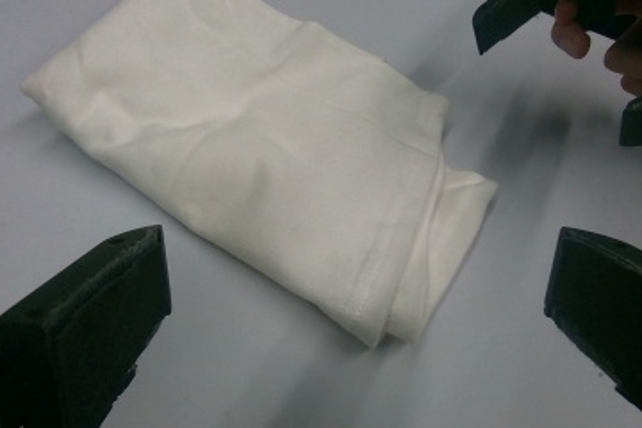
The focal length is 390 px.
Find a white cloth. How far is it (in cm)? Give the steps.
Location: (255, 122)
Edge pixels: (99, 21), (460, 257)
Apparent span = √((460 - 99)² + (257 - 21)²) = 431 px
Actual span ≈ 20.8 cm
Distance = focal length · actual span / apparent span = 390 · 20.8 / 431 = 18.8 cm
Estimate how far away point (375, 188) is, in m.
0.18
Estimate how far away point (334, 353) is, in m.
0.15
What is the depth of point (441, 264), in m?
0.18
